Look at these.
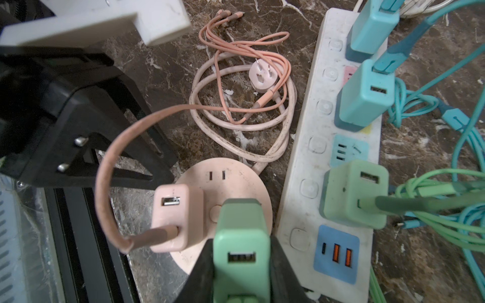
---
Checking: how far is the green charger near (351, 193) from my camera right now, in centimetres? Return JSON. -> {"value_cm": 11.2}
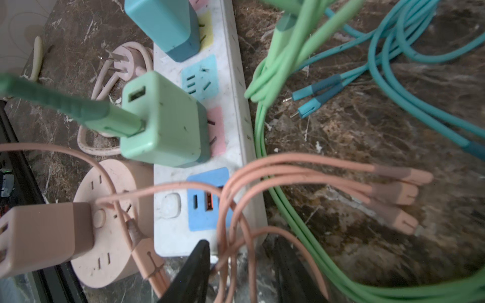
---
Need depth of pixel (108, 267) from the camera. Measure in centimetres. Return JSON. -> {"value_cm": 13.6}
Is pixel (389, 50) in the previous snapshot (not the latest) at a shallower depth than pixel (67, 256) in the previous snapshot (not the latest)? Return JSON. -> {"value": true}
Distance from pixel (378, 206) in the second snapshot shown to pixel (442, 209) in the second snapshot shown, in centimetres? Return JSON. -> {"value_cm": 3.5}
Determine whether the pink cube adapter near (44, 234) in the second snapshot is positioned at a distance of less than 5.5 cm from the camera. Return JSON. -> {"value": false}
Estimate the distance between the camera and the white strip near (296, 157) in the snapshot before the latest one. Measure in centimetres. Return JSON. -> {"value_cm": 16.6}
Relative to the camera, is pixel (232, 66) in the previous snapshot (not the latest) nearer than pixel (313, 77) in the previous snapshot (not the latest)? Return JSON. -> {"value": false}
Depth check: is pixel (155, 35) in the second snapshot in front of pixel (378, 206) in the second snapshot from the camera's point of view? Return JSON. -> {"value": false}
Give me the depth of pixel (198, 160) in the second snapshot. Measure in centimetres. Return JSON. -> {"value_cm": 10.7}
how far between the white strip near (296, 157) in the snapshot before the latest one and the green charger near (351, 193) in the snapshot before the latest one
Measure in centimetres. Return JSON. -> {"value_cm": 6.1}
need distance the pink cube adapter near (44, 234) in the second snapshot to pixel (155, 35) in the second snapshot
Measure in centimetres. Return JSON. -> {"value_cm": 15.8}
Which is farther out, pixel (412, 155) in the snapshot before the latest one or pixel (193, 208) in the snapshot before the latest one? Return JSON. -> {"value": "pixel (412, 155) in the snapshot before the latest one"}
